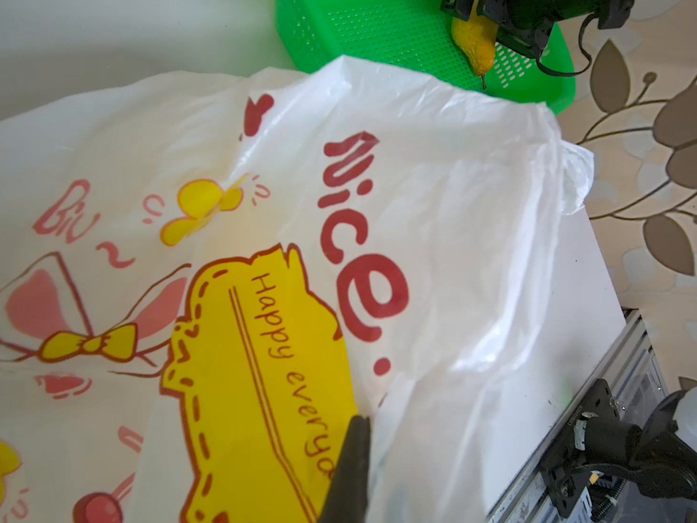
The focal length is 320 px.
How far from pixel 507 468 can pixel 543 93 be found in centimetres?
45.0

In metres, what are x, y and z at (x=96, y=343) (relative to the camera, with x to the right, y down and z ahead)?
(-0.133, 0.040, 0.181)

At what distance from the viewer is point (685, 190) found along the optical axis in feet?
1.536

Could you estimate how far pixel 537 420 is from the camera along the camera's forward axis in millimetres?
391

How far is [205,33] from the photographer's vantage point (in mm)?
281

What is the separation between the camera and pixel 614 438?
1.210 feet

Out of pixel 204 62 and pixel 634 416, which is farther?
pixel 634 416

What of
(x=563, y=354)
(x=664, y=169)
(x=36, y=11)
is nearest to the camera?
(x=36, y=11)

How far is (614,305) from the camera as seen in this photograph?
0.525 m

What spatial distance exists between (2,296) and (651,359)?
861 millimetres

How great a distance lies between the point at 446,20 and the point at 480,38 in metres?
0.063

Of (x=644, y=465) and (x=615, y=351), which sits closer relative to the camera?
(x=644, y=465)

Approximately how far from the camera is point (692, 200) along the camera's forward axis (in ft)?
1.523

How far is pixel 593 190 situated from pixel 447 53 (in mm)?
400

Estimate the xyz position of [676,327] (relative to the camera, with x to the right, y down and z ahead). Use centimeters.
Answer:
(59.7, 11.3, 53.3)

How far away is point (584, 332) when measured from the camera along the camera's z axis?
468 millimetres

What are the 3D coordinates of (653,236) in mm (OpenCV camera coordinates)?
(542, -42, 520)

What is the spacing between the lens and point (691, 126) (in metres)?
0.442

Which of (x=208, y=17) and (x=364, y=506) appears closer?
(x=364, y=506)

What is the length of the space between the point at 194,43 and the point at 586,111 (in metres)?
0.641

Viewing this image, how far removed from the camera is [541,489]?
0.372 m

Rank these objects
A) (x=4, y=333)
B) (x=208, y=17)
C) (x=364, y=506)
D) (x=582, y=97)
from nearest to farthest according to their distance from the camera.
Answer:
(x=364, y=506) → (x=4, y=333) → (x=208, y=17) → (x=582, y=97)

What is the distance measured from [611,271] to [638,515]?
0.377 m
